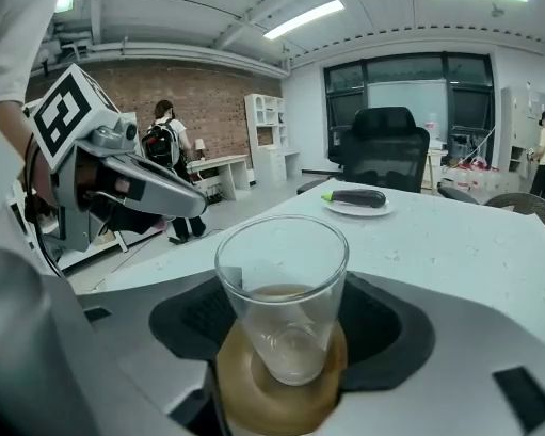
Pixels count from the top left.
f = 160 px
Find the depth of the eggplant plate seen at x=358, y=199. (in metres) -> 0.365 metres
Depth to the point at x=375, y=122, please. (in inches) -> 26.6 inches
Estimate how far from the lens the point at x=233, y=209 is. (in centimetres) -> 244.1 centimetres
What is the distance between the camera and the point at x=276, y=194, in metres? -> 2.759 metres
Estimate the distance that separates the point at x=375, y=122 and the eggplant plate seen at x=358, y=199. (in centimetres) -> 66.2 centimetres
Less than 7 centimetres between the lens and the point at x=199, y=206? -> no
